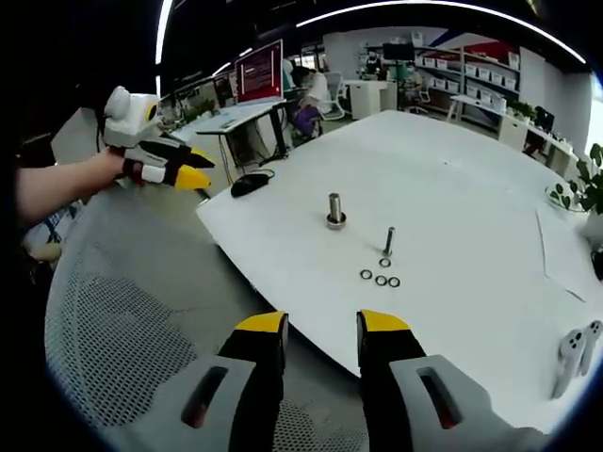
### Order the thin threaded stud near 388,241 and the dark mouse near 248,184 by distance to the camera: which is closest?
thin threaded stud

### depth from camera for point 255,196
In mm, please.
497

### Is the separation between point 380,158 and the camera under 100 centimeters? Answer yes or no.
yes

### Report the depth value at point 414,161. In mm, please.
511

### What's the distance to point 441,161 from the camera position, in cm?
50.0

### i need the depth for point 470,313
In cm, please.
20.0

